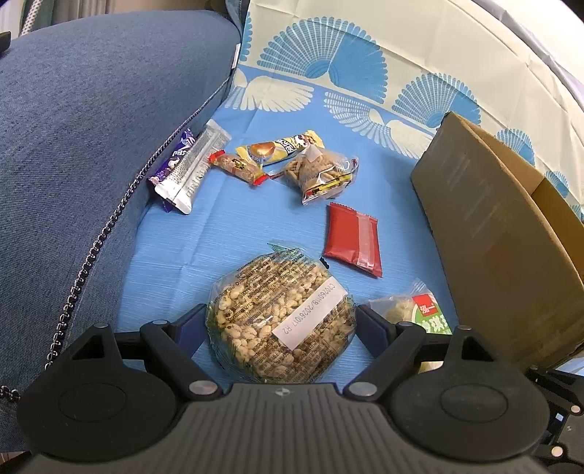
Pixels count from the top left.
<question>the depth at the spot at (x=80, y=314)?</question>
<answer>11.4 cm.</answer>
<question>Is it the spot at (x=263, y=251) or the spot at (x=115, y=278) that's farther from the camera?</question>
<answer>The spot at (x=263, y=251).</answer>
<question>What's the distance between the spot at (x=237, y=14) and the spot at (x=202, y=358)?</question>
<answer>57.8 cm.</answer>
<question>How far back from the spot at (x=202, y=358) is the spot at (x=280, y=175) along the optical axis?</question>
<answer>15.6 cm.</answer>
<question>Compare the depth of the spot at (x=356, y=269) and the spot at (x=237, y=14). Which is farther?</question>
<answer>The spot at (x=237, y=14).</answer>
